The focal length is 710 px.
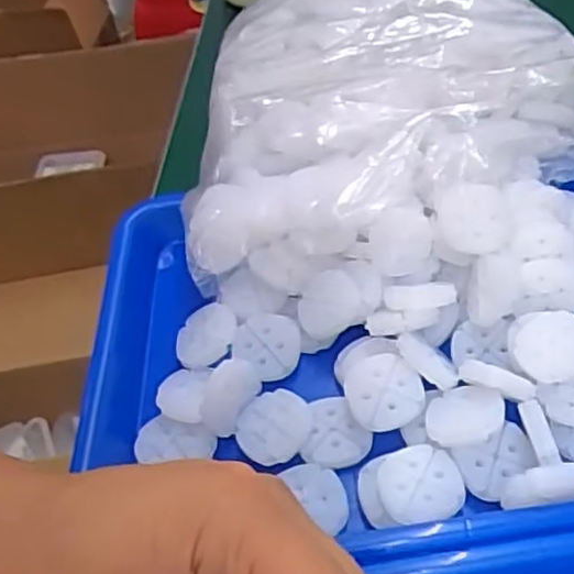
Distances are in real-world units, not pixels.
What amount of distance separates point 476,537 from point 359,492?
0.06 meters

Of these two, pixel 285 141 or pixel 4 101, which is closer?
pixel 285 141

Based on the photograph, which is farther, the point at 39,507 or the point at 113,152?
the point at 113,152

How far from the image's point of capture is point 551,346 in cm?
32.5

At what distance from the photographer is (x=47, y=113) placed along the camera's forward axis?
47.63 inches

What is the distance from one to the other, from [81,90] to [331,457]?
0.98 m

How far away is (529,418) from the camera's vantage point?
0.31m

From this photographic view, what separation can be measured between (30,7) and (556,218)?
3.771 ft

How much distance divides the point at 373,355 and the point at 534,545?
0.12 m

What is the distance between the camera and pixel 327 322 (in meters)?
0.38

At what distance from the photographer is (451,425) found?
0.32 metres

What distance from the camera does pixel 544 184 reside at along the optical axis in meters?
0.38

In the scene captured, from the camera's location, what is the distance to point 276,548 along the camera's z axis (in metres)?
0.19

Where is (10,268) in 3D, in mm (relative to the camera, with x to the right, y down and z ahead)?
(-364, -25, 996)

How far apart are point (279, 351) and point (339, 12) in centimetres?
27.3

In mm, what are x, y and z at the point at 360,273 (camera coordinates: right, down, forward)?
(40, -7, 378)

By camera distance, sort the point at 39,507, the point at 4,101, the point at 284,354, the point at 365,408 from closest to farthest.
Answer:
the point at 39,507 < the point at 365,408 < the point at 284,354 < the point at 4,101

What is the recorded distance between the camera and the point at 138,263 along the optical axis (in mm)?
447

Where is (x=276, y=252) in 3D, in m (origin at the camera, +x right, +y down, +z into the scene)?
(-0.005, -0.019, 0.381)

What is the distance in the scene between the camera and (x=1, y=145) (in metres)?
1.27

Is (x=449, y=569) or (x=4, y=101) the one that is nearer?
(x=449, y=569)

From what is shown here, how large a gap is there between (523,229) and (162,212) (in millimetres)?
216

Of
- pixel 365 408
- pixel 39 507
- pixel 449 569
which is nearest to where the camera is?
pixel 39 507
